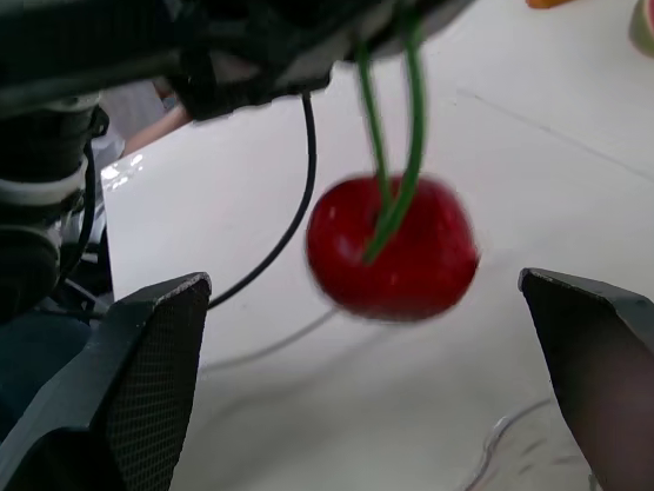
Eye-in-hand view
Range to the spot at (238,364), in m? 0.313
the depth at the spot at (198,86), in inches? 3.6
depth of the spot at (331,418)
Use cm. 26.4
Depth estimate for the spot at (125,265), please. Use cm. 44.5
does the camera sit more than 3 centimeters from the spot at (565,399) yes
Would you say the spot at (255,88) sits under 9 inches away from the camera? yes
